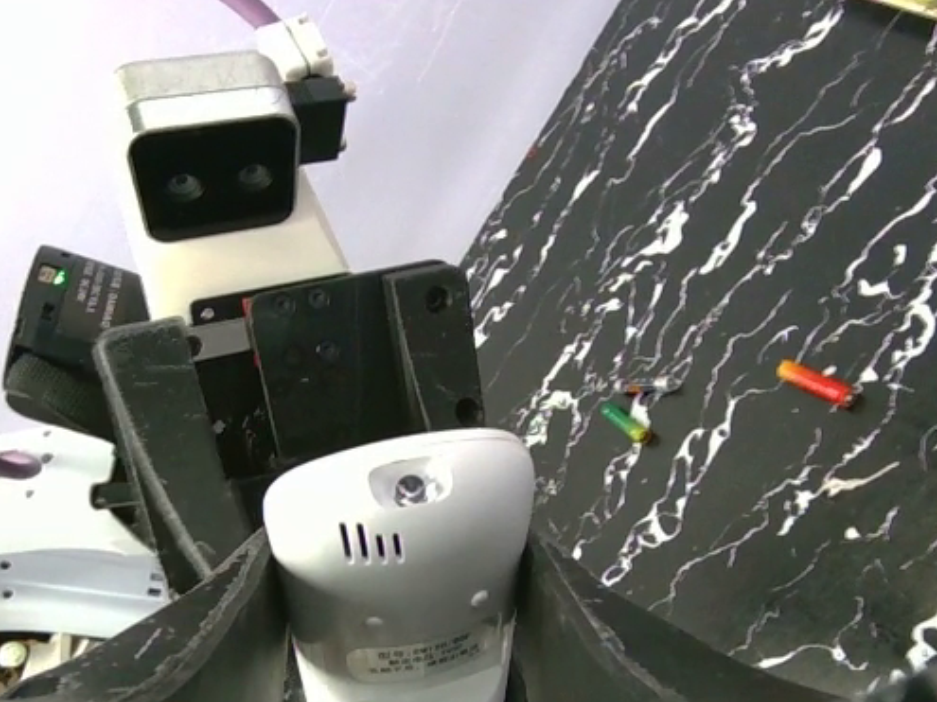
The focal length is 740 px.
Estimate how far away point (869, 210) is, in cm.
40.2
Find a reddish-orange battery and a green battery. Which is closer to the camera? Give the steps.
Reddish-orange battery: pixel (841, 394), depth ≈ 37.4 cm
Green battery: pixel (608, 409), depth ≈ 50.1 cm
Compare the depths: 37.4 < 50.1
Closer to the camera: reddish-orange battery
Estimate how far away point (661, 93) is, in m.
0.574
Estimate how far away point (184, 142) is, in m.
0.173
